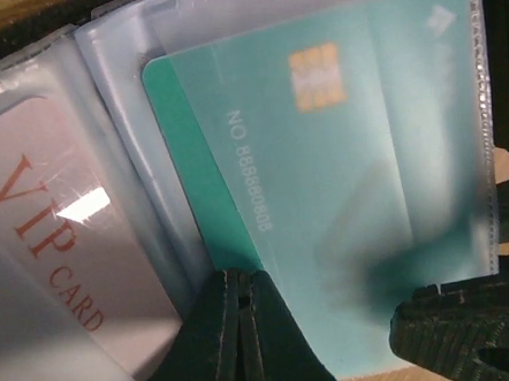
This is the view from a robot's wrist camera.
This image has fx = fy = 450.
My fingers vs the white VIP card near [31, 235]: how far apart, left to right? Left: 2.9 cm.
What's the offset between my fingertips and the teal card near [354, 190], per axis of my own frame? Right: 2.2 cm, up: 2.5 cm, forward: 0.4 cm.
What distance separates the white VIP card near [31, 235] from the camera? 6.1 cm.
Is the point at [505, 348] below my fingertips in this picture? Yes.
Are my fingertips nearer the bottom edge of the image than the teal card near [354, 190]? Yes.
